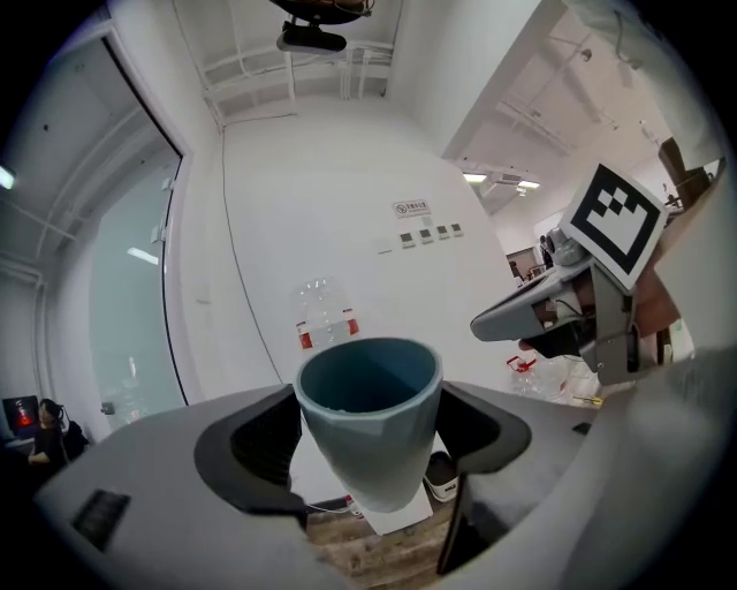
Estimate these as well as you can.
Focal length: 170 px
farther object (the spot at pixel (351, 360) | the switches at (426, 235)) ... the switches at (426, 235)
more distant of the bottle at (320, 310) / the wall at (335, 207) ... the wall
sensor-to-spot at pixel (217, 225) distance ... 838 millimetres
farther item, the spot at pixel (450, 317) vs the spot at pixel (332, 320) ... the spot at pixel (450, 317)
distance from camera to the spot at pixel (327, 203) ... 985 millimetres
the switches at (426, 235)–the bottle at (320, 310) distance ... 826 millimetres
